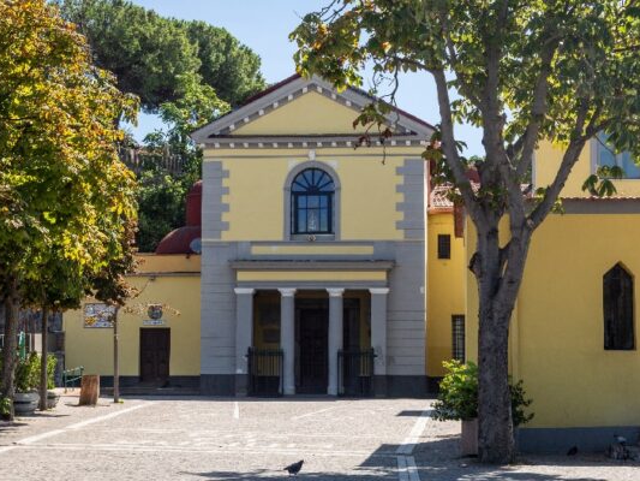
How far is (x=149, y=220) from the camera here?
5749 cm

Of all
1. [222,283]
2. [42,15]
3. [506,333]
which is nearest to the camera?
[506,333]

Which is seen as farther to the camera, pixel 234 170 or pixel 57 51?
pixel 234 170

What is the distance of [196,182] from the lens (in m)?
52.5

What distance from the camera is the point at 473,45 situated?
1596 cm

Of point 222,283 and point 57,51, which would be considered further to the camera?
point 222,283

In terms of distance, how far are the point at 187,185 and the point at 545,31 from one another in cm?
4319

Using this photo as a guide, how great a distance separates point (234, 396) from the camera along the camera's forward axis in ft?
120

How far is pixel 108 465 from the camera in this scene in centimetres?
1557

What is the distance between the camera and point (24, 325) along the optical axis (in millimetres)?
44668

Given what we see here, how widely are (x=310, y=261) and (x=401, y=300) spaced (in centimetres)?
301

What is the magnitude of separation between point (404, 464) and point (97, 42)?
51.4m

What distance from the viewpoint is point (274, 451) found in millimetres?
18317

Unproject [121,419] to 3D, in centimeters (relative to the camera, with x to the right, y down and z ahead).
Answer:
(-413, 372, 2543)

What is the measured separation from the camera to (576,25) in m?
14.8

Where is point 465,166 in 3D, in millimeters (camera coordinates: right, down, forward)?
(1987, -1011, 16785)

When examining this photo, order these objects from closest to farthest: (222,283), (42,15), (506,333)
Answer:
(506,333) < (42,15) < (222,283)

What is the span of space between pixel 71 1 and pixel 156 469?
52.5m

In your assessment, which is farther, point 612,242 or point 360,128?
point 360,128

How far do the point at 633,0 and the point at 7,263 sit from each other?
423 inches

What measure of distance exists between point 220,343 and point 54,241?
18.5 meters

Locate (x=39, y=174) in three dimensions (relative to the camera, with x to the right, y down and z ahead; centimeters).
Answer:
(-442, -103, 1915)

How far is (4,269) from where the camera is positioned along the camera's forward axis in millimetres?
21611
